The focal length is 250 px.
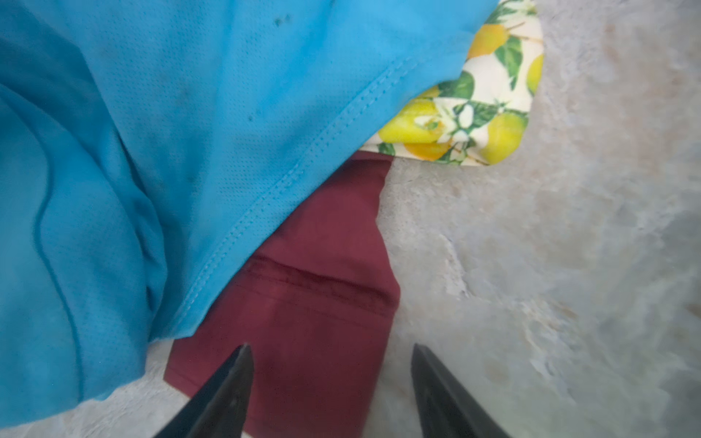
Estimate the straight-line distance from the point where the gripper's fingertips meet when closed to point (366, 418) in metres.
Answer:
0.03

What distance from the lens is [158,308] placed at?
0.11 metres

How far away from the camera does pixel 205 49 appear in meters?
0.10

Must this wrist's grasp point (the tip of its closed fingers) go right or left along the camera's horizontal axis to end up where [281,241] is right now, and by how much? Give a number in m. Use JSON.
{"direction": "left", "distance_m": 0.021}

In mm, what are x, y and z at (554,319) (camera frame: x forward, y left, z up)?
(95, -86, -36)

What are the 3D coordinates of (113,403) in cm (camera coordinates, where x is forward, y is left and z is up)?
(12.3, 10.9, -8.7)

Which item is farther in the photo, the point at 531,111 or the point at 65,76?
the point at 531,111

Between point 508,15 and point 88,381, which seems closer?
point 88,381

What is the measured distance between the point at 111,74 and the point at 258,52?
0.05m

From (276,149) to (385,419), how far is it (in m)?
0.11

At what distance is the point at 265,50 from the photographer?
9.5 cm

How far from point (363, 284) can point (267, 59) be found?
91mm

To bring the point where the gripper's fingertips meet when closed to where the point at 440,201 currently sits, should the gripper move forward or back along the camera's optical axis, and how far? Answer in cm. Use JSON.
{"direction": "forward", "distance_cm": 1.9}

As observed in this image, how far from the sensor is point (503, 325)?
0.10 meters

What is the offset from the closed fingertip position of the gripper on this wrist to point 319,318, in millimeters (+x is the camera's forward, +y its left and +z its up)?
(7, 4, 12)

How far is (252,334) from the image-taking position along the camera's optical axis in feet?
0.35

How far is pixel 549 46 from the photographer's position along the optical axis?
12.0cm

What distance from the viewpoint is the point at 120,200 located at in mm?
95

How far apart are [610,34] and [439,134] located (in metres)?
0.10

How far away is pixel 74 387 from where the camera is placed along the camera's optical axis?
0.08 m

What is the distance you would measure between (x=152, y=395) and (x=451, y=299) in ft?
0.48

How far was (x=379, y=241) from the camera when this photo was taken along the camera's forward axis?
3.86 inches

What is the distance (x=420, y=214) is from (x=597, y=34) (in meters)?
0.12

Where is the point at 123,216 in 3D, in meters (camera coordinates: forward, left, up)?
(0.094, 0.079, 0.001)

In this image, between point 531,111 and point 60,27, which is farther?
point 531,111
